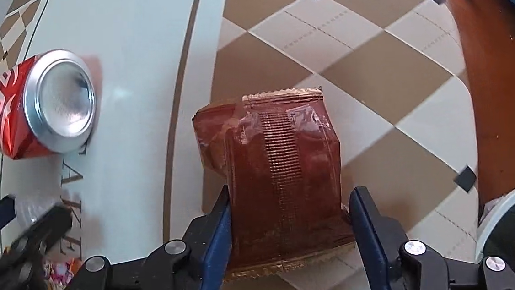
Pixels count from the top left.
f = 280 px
1. Determine whether the counter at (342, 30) or the brown wrapper is closer to the camera. Reply in plain English.
Between the counter and the brown wrapper, the one more in the foreground is the brown wrapper.
2. What gripper opening do I need for the brown wrapper, in centimetres? Round it. Reply in plain English.
The brown wrapper is approximately 5 centimetres in width.
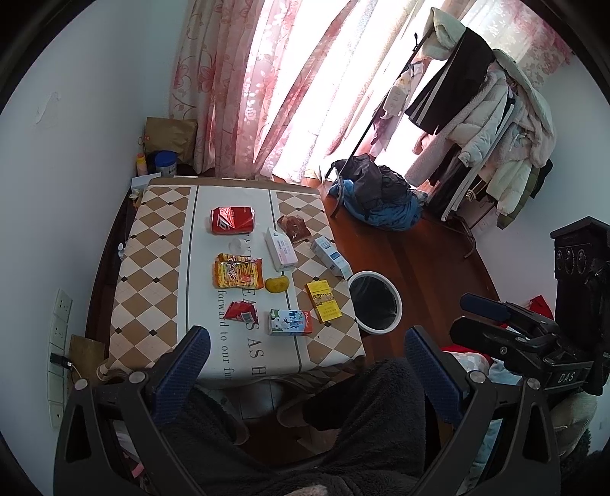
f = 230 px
3. Determine whether the yellow box or the small red wrapper is closer to the camera. Reply in plain English.
Between the yellow box and the small red wrapper, the one more in the foreground is the small red wrapper.
4. What gripper opening do I need for the milk carton, in centimetres? Round it. Reply in plain English.
The milk carton is approximately 5 centimetres in width.
